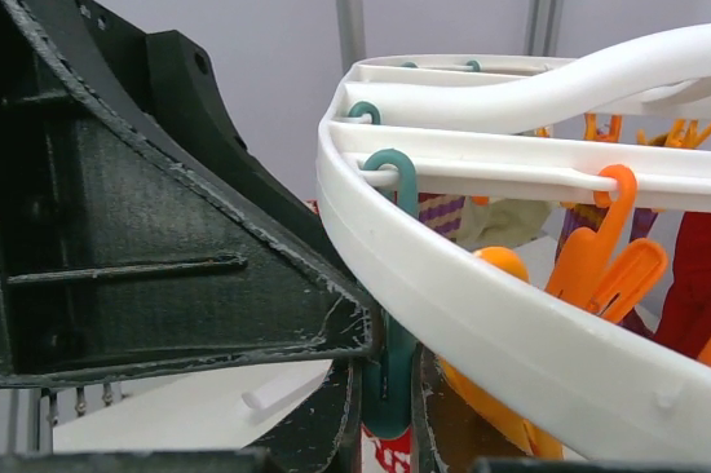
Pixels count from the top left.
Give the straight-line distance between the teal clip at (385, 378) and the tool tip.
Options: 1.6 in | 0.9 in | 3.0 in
0.9 in
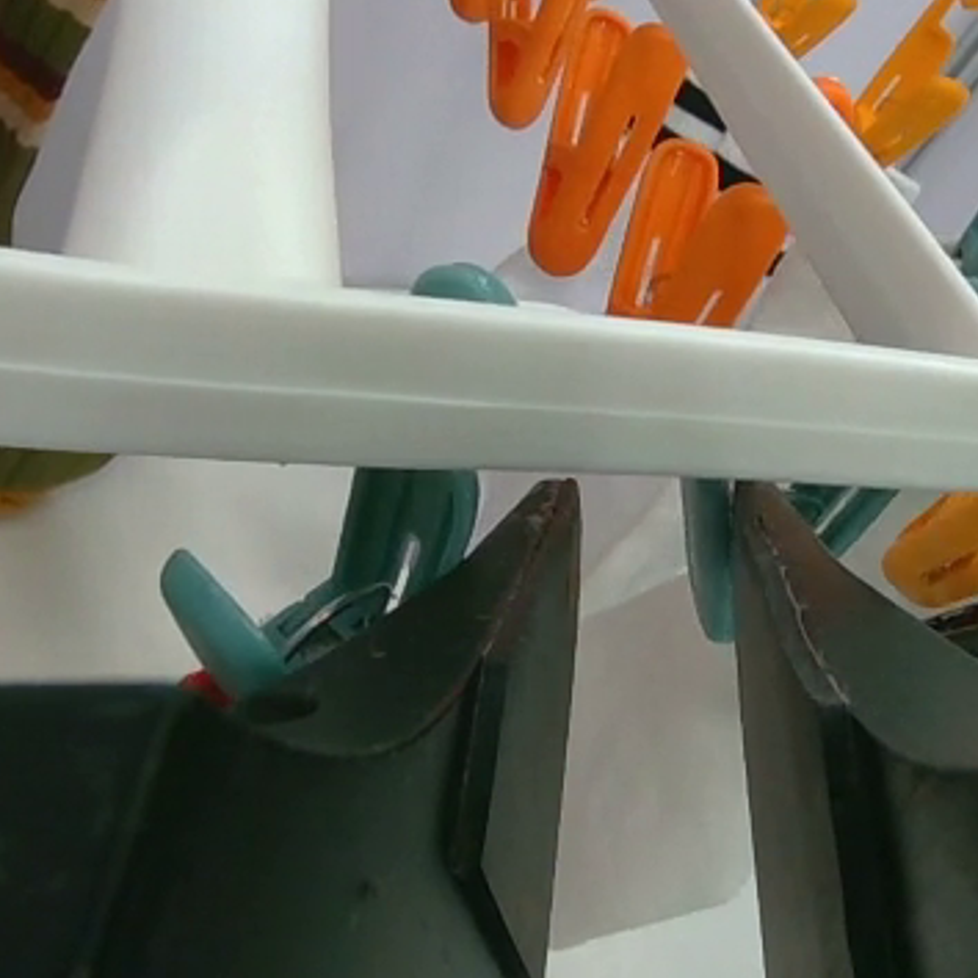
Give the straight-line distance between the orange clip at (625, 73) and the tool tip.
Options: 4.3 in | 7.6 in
4.3 in
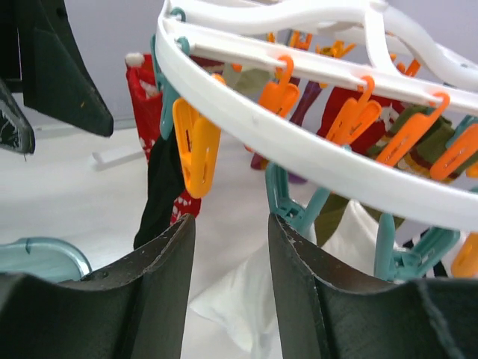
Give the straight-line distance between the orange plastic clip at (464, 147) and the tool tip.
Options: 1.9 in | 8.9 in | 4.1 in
8.9 in
